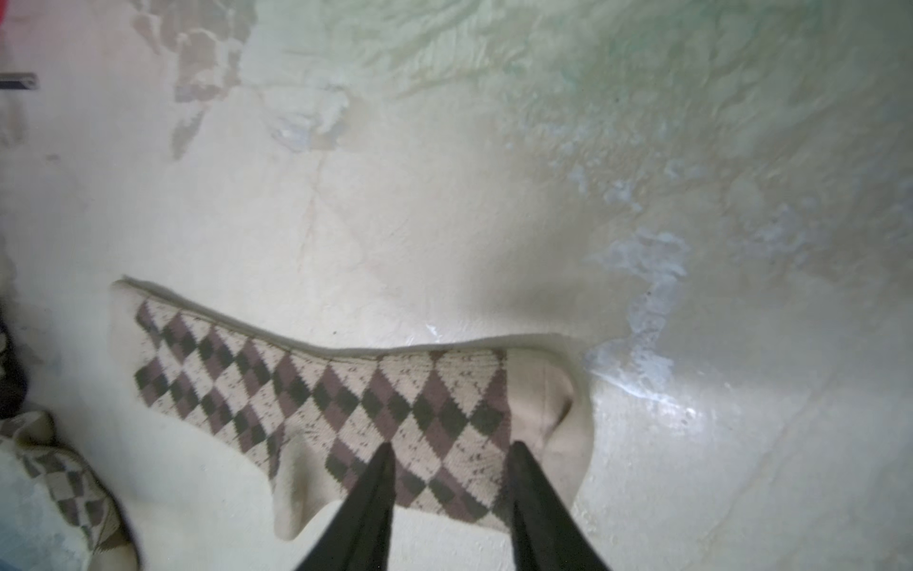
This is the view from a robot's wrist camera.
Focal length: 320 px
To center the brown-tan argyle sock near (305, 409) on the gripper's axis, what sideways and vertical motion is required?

Left 8.2 centimeters, down 5.0 centimeters

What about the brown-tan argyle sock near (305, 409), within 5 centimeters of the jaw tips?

Nope

